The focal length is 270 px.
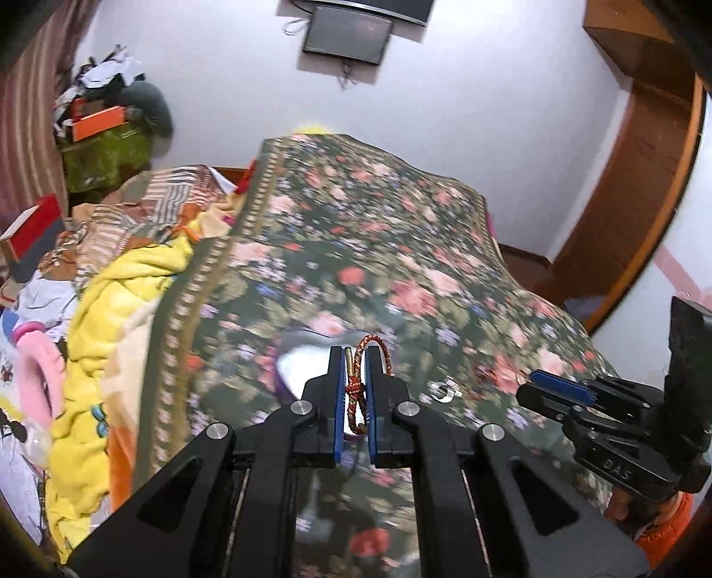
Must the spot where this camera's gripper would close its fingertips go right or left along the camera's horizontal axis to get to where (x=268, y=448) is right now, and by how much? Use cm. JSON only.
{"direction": "left", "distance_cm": 2.3}

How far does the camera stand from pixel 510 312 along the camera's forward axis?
34.9cm

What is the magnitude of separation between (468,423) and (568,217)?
2357 millimetres

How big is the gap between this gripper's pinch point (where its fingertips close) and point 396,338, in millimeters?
159

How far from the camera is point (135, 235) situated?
1.721ft

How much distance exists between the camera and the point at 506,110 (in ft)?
4.012

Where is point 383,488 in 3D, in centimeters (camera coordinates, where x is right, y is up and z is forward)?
(2.0, -15.5, 16.7)

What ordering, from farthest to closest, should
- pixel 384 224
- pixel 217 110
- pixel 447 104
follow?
pixel 447 104 > pixel 217 110 > pixel 384 224

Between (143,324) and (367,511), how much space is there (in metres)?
0.279

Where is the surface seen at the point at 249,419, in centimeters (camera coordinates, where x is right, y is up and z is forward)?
(-8.4, -10.3, 18.3)

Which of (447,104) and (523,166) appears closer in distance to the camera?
(447,104)

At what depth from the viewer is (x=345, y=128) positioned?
130.8cm

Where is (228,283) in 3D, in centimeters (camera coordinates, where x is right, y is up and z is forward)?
(-13.9, 0.3, 27.3)

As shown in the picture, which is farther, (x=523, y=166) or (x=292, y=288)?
(x=523, y=166)

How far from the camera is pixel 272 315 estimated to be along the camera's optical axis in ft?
0.873

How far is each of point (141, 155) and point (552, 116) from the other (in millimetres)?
2558

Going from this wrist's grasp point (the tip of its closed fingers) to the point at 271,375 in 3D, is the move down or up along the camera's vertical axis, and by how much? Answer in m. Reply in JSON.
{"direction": "down", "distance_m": 0.042}

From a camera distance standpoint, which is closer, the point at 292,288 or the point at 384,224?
the point at 292,288

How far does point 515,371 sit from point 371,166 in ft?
2.223

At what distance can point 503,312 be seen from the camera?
0.346 m

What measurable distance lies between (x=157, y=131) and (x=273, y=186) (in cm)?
126.0

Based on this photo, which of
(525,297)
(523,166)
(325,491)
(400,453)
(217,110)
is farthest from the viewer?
(523,166)

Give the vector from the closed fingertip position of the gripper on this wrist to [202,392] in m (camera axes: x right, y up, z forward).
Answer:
(-0.129, -0.054, 0.059)

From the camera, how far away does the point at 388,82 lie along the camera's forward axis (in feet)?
3.712

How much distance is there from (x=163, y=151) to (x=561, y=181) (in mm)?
2754

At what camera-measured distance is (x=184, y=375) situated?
0.660 feet

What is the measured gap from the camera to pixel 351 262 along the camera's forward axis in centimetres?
33.4
